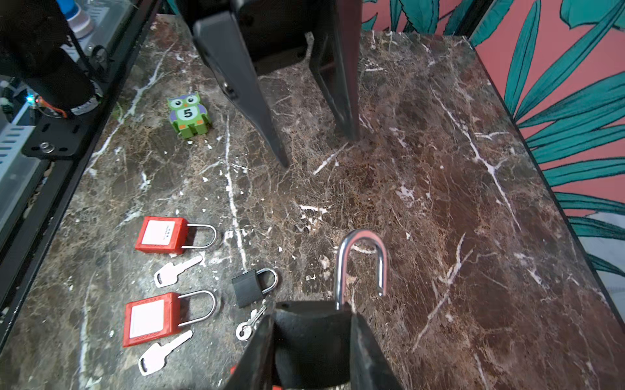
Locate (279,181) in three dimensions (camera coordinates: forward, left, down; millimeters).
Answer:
(325, 44, -25)

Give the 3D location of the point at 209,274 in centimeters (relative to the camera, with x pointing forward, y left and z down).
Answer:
(26.6, 12.1, 8.4)

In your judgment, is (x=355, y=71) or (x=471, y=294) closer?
(x=355, y=71)

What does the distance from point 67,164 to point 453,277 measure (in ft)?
1.789

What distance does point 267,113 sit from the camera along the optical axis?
0.419ft

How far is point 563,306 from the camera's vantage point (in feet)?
0.927

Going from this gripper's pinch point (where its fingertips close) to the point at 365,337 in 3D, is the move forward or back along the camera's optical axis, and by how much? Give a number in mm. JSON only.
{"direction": "back", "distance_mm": 21}

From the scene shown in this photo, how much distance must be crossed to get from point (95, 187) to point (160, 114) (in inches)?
5.41

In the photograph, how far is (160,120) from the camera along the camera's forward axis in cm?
35.3

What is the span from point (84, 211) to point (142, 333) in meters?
0.179

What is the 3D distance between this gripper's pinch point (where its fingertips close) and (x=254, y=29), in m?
0.152

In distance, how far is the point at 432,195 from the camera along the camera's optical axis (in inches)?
13.24

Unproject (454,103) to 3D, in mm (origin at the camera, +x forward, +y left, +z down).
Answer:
(427, -280, -177)

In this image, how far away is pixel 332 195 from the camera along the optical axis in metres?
0.322

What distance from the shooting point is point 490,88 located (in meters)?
0.451

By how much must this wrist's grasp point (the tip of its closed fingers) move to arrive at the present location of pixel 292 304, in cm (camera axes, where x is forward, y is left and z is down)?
(0.1, 0.7, -0.8)

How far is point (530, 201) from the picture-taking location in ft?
1.135

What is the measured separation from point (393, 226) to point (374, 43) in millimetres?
401

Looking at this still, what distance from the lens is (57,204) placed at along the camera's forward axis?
28.8 cm

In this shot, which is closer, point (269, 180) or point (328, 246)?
point (328, 246)

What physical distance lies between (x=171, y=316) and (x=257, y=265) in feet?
0.323

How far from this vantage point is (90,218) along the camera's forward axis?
28.0cm

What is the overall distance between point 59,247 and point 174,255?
0.135 m

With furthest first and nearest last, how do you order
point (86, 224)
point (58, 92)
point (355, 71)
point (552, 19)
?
point (552, 19) > point (58, 92) > point (86, 224) > point (355, 71)

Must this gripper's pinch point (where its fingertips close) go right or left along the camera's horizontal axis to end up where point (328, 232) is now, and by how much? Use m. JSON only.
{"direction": "right", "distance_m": 0.026}

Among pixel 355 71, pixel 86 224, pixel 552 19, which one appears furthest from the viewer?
pixel 552 19

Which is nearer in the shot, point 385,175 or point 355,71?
point 355,71
